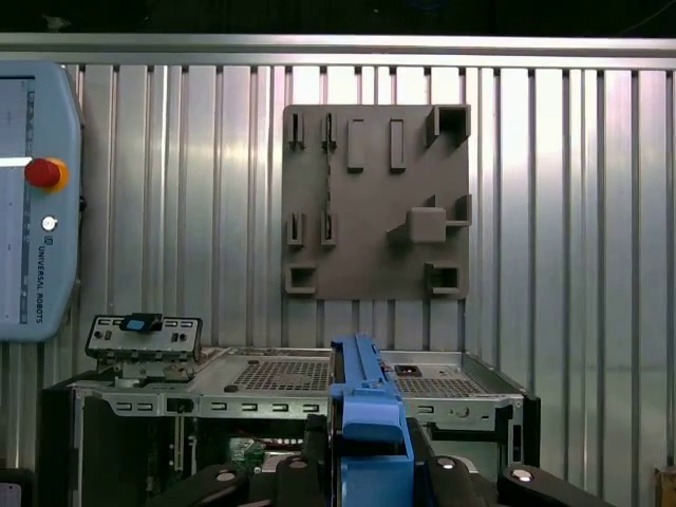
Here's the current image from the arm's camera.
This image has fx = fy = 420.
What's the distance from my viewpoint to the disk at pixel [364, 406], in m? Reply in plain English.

Looking through the camera, the disk at pixel [364, 406] is about 0.12 m away.

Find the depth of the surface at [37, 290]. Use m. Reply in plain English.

The surface at [37, 290] appears at a camera distance of 0.43 m.

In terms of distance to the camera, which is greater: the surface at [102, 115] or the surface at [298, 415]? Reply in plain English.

When the surface at [102, 115] and the surface at [298, 415] are compared by camera distance, the farther is the surface at [102, 115].

